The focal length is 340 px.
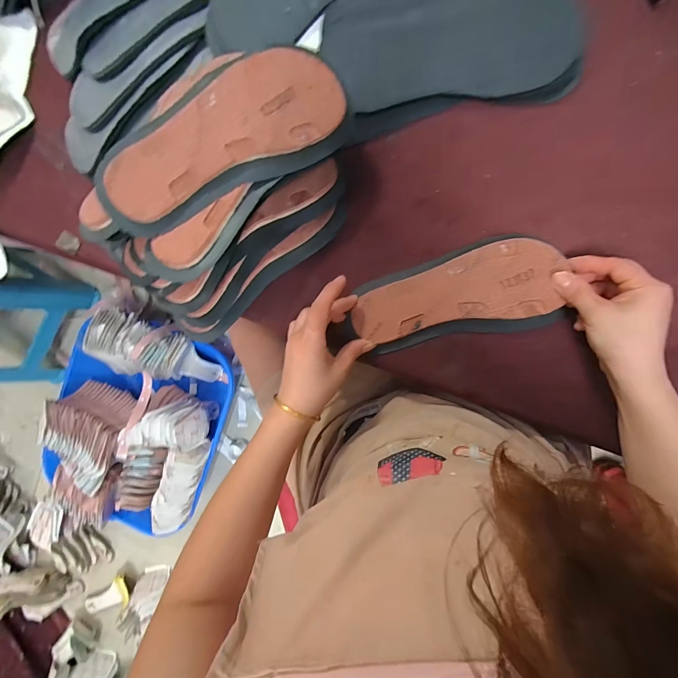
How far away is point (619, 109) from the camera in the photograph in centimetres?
36.0

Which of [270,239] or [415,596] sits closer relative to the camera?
[415,596]

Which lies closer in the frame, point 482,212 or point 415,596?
point 415,596

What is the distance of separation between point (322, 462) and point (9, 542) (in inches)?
55.05

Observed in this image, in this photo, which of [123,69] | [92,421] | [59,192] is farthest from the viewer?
[92,421]

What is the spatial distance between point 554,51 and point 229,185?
35.5 centimetres

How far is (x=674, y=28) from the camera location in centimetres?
34.6

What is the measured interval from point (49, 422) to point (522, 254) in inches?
43.35

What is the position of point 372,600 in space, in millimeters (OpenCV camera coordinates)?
(17, 135, 178)

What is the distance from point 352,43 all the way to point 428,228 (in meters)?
0.202

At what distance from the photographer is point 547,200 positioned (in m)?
0.379

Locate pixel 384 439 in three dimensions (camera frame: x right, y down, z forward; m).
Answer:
(0.051, 0.112, 0.384)

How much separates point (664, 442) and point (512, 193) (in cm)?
27.7

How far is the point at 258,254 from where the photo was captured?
1.283 ft

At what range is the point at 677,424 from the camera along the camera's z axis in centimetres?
28.5

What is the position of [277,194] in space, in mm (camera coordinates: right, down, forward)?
(-65, -154, 364)

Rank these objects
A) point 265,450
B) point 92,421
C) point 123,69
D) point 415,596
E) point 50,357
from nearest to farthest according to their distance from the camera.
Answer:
point 415,596 → point 265,450 → point 123,69 → point 92,421 → point 50,357

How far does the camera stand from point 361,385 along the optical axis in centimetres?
51.1

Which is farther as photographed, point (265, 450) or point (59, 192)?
point (59, 192)

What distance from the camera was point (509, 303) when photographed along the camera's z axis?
35.6cm

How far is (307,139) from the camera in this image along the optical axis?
0.322 m

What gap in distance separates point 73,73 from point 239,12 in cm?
23.7

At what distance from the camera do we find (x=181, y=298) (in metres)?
0.377
